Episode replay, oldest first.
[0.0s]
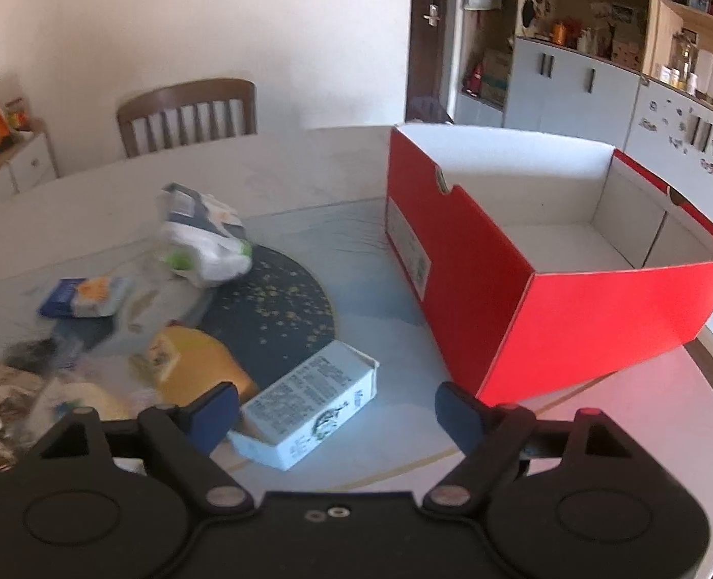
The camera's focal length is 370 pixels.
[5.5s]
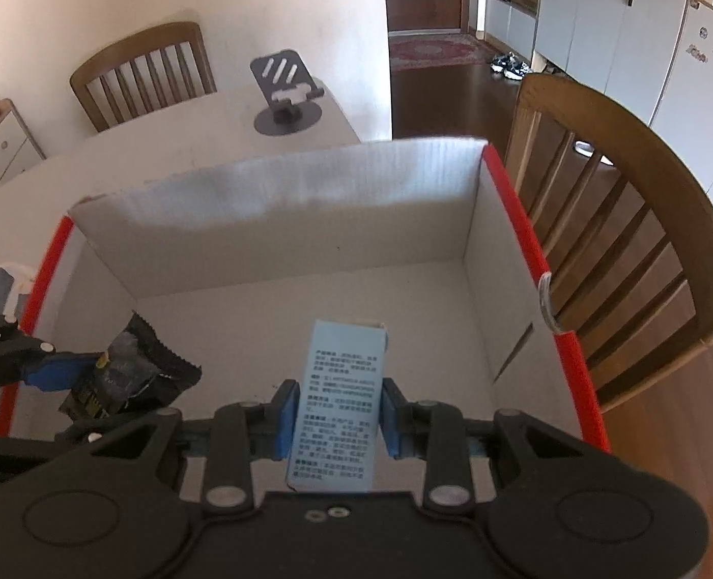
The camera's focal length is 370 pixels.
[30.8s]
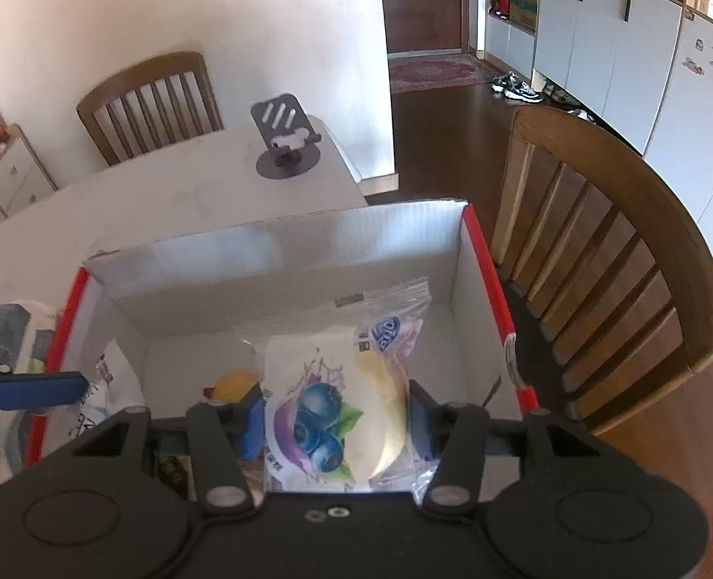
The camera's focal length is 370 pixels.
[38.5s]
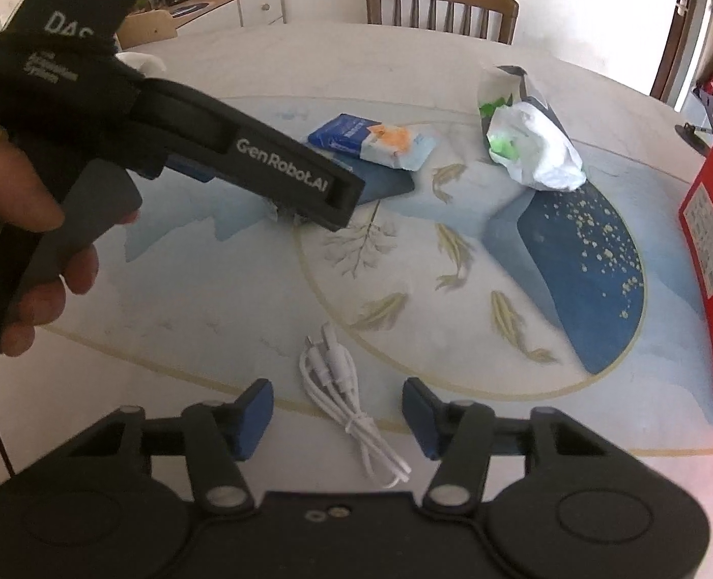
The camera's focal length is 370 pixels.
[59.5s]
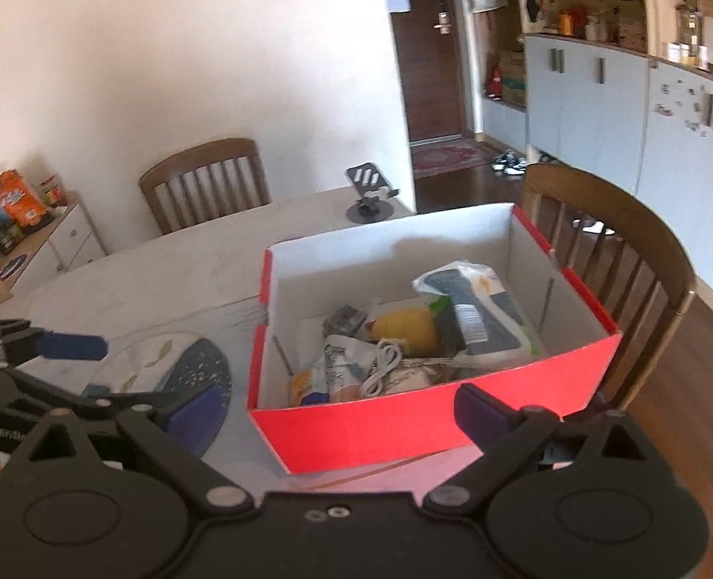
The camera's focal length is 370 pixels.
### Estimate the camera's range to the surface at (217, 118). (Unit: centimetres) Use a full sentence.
Judging by eye, the surface at (217, 118) is 116.7 cm from the camera.

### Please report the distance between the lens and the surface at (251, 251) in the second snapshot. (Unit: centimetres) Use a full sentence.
The camera sees the surface at (251, 251) in the second snapshot at a depth of 25.9 cm.

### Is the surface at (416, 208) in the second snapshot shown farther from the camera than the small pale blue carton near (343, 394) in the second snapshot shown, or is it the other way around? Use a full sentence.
Comparing the surface at (416, 208) in the second snapshot shown with the small pale blue carton near (343, 394) in the second snapshot shown, the object at greater depth is the surface at (416, 208) in the second snapshot shown.

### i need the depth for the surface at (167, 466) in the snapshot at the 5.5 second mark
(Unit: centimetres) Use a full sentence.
Seen from the camera, the surface at (167, 466) in the snapshot at the 5.5 second mark lies at a depth of 6.5 cm.

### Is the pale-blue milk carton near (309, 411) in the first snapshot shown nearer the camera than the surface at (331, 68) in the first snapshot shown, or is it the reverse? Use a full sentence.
Between the pale-blue milk carton near (309, 411) in the first snapshot shown and the surface at (331, 68) in the first snapshot shown, the one that comes first in depth is the pale-blue milk carton near (309, 411) in the first snapshot shown.

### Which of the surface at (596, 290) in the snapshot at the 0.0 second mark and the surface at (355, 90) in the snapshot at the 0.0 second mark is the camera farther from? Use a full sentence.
In terms of distance to the camera, between the surface at (596, 290) in the snapshot at the 0.0 second mark and the surface at (355, 90) in the snapshot at the 0.0 second mark the larger belongs to the surface at (355, 90) in the snapshot at the 0.0 second mark.

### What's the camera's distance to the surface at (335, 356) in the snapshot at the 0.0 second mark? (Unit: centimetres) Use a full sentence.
The surface at (335, 356) in the snapshot at the 0.0 second mark is at a depth of 20.9 cm.

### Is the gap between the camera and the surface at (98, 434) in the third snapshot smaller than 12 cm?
Yes

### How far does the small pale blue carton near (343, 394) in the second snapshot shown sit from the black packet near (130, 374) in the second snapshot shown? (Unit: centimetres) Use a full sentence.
The 3D distance between the black packet near (130, 374) in the second snapshot shown and the small pale blue carton near (343, 394) in the second snapshot shown comes to 9.6 cm.

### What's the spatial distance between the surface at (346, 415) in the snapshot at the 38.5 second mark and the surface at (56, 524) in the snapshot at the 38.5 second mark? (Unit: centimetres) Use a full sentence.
As the crow flies, the surface at (346, 415) in the snapshot at the 38.5 second mark to the surface at (56, 524) in the snapshot at the 38.5 second mark is 13.3 cm.

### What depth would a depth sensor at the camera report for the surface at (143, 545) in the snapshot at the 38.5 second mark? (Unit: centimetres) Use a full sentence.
The range from the camera to the surface at (143, 545) in the snapshot at the 38.5 second mark is 3.9 cm.

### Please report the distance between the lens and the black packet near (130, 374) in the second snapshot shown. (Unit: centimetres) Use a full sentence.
The black packet near (130, 374) in the second snapshot shown has a depth from the camera of 14.3 cm.

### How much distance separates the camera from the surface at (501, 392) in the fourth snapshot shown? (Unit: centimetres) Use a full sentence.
The surface at (501, 392) in the fourth snapshot shown appears at a camera distance of 16.9 cm.

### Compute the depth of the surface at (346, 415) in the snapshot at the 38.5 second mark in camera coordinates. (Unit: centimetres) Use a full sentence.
The distance between the lens and the surface at (346, 415) in the snapshot at the 38.5 second mark is 16.1 cm.

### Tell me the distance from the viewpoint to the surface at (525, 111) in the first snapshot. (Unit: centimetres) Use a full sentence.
The surface at (525, 111) in the first snapshot lies at roughly 212.7 cm from the camera.

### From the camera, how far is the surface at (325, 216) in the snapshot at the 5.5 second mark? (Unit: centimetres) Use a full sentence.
Measured from the camera, the surface at (325, 216) in the snapshot at the 5.5 second mark is 23.9 cm away.

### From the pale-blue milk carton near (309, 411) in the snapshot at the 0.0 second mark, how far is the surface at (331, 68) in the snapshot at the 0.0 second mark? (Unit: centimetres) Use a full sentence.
The straight-line distance between the pale-blue milk carton near (309, 411) in the snapshot at the 0.0 second mark and the surface at (331, 68) in the snapshot at the 0.0 second mark is 125.8 cm.

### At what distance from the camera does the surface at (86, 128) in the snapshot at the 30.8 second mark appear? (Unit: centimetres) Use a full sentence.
The camera sees the surface at (86, 128) in the snapshot at the 30.8 second mark at a depth of 90.2 cm.

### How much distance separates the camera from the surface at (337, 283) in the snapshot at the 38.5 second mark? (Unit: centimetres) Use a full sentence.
In camera coordinates, the surface at (337, 283) in the snapshot at the 38.5 second mark has a depth of 20.8 cm.

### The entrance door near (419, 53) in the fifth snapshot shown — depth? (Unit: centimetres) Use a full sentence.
The depth of the entrance door near (419, 53) in the fifth snapshot shown is 257.6 cm.

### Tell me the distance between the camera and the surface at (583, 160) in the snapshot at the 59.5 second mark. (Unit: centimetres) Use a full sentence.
The surface at (583, 160) in the snapshot at the 59.5 second mark appears at a camera distance of 186.8 cm.

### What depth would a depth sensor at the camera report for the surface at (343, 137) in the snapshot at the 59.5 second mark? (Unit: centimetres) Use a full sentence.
Along the camera's viewing axis, the surface at (343, 137) in the snapshot at the 59.5 second mark is 133.2 cm out.

